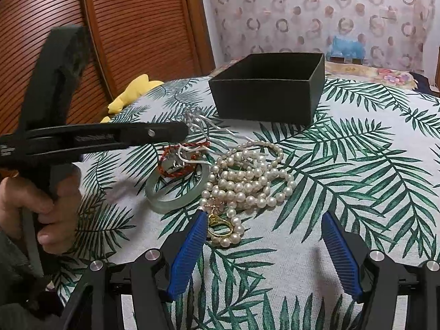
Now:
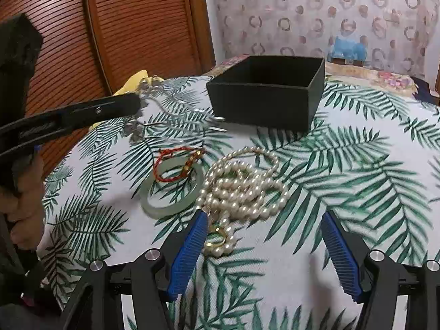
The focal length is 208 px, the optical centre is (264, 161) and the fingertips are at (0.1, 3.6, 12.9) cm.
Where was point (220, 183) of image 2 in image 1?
[225, 175]
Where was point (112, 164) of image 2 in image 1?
[117, 163]
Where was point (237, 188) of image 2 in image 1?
[243, 180]
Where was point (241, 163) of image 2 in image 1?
[246, 156]
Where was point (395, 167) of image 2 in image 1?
[398, 155]
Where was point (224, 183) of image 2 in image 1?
[229, 175]
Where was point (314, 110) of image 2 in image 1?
[316, 104]
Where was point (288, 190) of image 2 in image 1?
[294, 179]
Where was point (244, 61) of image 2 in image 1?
[245, 58]
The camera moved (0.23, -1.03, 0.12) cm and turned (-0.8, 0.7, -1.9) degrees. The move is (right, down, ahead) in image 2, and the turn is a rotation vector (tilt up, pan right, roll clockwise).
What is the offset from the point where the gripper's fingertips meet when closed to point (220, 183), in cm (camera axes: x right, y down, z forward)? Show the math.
Match in image 1: (225, 175)
Lens distortion: small
Corrected for the turn = (225, 175) rotated by (0.8, -0.7, 1.9) degrees = (222, 171)
Parallax in y = 171 − 183 = -12 px
Pixels from centre = 171 − 161 = 10 px
Depth = (focal length × move down − pixels from centre × move ahead) ÷ parallax = (208 × (-1.03) − 10 × 0.12) ÷ (-12) = (-214.24 − 1.2) ÷ (-12) = -215.44 ÷ (-12) = 18.0 cm
Right of the camera = (x − centre x) × depth ÷ focal length = (220 − 264) × 18.0 ÷ 208 = -3.8 cm
Down from the camera = (y − centre y) × depth ÷ focal length = (183 − 161) × 18.0 ÷ 208 = 1.9 cm
From the fingertips = (right, down, depth) − fingertips = (-3.8, 1.9, 18.0) − (0.1, 3.6, 12.9) = (-3.9, -1.7, 5.1) cm
Between the fingers? no
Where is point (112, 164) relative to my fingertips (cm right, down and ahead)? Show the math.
Match in image 1: (117, 163)
Lens distortion: too large to triangulate
Estimated depth ≈ 23.5 cm
Right of the camera ≈ -21.4 cm
Down from the camera ≈ 0.3 cm
From the fingertips = (right, down, depth) − fingertips = (-21.4, 0.3, 23.5) − (0.1, 3.6, 12.9) = (-21.5, -3.3, 10.6) cm
Between the fingers? no
